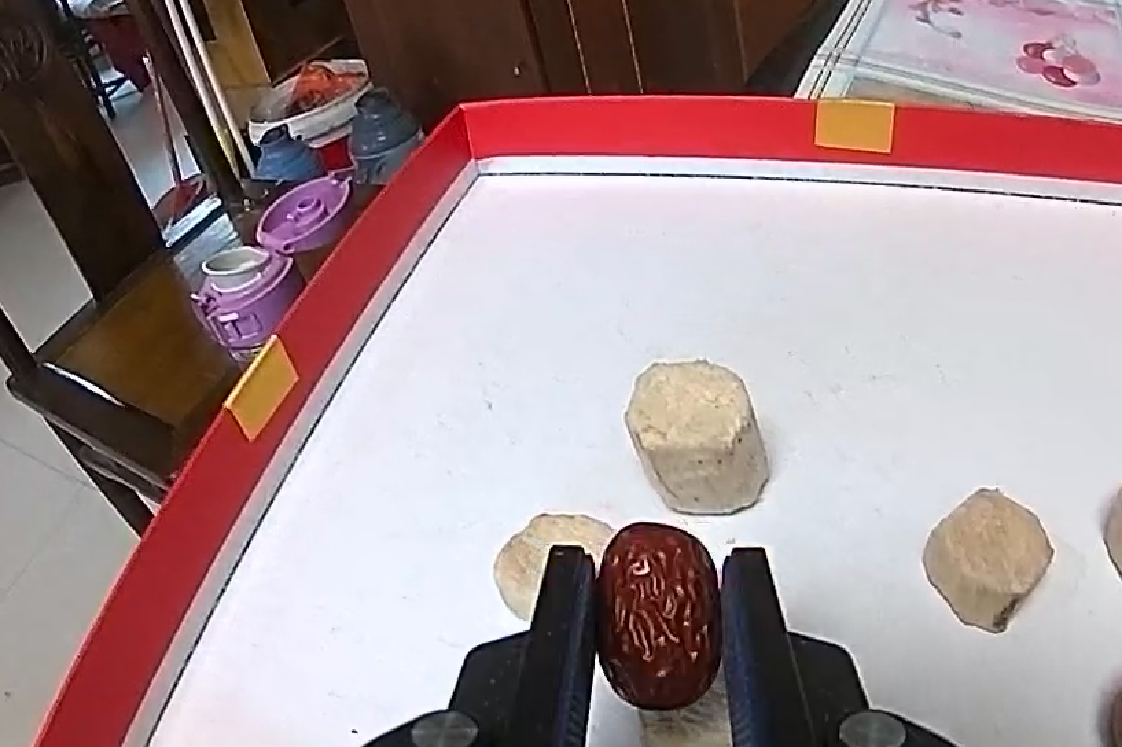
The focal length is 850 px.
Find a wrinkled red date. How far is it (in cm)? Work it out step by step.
Location: (654, 573)
Opposite edges: (659, 523), (659, 710)
Size in the image = 710 − 523 = 187 px
Real size ≈ 2.7 cm
Depth = focal length × real size / size in the image = 850 × 2.7 / 187 = 12.3 cm
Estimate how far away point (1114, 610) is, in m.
0.149
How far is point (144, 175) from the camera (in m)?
2.427
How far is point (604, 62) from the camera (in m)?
1.507
